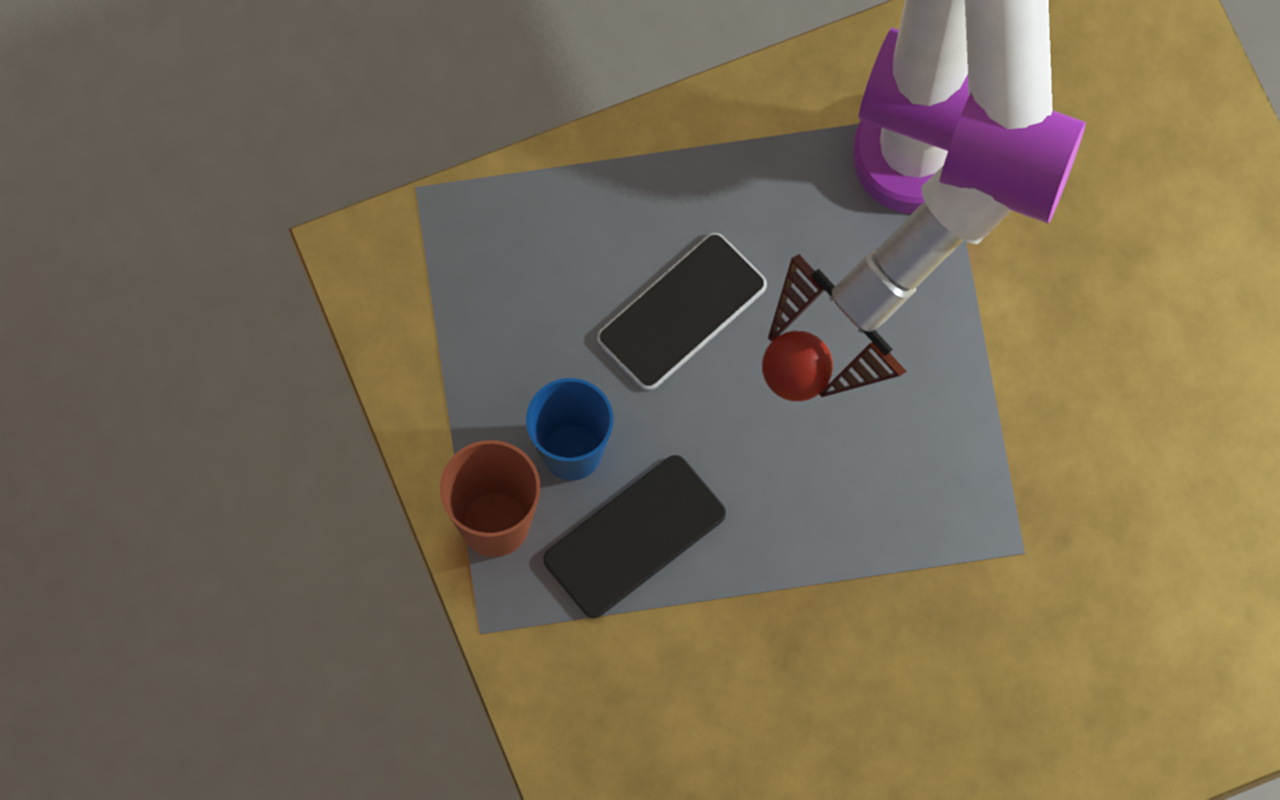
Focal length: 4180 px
[request] How far does the ball near <797, 366> lie from the point of view of this shot? Answer in a sentence.
[reply] The range from the camera to the ball near <797, 366> is 3.30 metres.
[request] Please determine how far apart the ball near <797, 366> and the phone near <634, 536> are. Answer in a sentence.
[reply] The ball near <797, 366> and the phone near <634, 536> are 0.35 metres apart.
[request] Range to the cup near <570, 426>? Answer in a sentence.
[reply] The camera sees the cup near <570, 426> at a depth of 3.62 metres.
[request] please estimate depth for pixel <709, 121>
Answer in a sentence.
[reply] From the viewpoint of this photo, pixel <709, 121> is 3.72 metres away.
